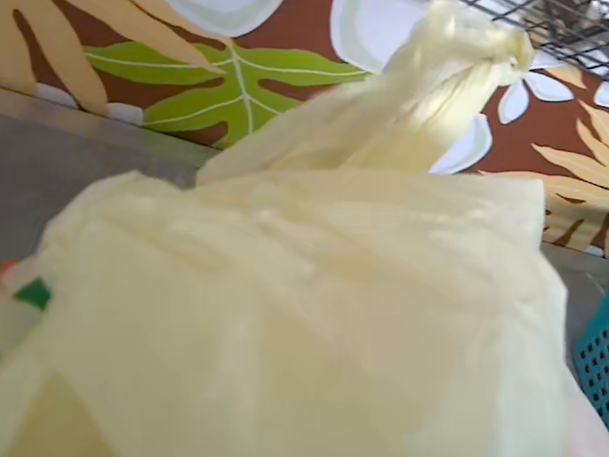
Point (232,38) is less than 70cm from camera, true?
yep
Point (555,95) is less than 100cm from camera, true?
yep
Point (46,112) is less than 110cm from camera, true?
yep
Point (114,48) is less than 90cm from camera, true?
yep
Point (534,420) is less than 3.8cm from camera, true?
nope
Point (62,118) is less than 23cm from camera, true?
nope
